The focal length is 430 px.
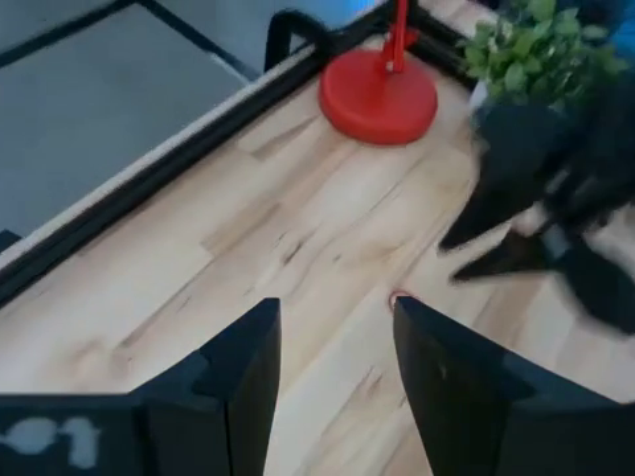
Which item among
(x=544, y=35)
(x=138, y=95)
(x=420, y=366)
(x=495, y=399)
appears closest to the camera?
(x=495, y=399)

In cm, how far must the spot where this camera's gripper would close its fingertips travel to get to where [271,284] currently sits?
30.0

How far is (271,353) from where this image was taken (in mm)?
85

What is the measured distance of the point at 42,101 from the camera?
5.026 ft

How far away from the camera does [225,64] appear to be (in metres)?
1.791

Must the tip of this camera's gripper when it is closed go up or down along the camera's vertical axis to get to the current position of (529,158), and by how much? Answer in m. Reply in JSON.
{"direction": "up", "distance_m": 0.062}

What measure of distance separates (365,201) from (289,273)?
0.404 feet

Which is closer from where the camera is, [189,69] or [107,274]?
[107,274]

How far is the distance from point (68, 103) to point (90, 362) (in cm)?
153.1

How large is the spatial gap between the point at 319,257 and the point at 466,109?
1.018 ft

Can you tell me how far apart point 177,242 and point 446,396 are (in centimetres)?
36.9

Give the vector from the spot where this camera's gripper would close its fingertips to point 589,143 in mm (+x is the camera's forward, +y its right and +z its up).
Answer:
(120, 137, 70)

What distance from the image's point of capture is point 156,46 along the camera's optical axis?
1.778 meters

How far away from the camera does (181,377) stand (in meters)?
0.064

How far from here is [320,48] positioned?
55.7 centimetres

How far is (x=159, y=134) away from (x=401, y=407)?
1.444 metres

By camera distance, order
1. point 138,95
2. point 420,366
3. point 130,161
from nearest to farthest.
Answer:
point 420,366
point 130,161
point 138,95

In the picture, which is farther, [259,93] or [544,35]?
[259,93]

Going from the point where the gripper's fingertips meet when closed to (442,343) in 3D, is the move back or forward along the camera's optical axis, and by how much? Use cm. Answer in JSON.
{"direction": "back", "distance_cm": 3.0}

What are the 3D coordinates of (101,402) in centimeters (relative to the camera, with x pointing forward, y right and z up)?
(3.5, -1.8, -1.4)

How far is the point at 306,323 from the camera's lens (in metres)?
0.392

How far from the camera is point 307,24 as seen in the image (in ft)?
1.791

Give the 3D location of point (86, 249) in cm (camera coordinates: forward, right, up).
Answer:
(39.0, -21.5, -1.1)

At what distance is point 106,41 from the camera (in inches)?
68.53

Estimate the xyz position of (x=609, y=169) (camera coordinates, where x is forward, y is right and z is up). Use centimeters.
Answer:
(24.7, 16.5, 3.9)

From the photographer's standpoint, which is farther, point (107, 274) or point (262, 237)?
point (262, 237)

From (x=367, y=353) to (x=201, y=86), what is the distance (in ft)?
5.177
